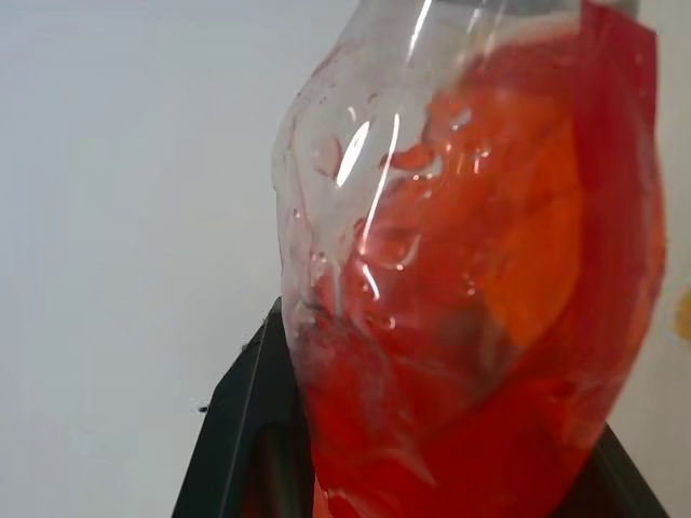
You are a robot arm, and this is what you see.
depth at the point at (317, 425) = 7 cm
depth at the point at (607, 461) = 7 cm
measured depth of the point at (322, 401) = 7 cm
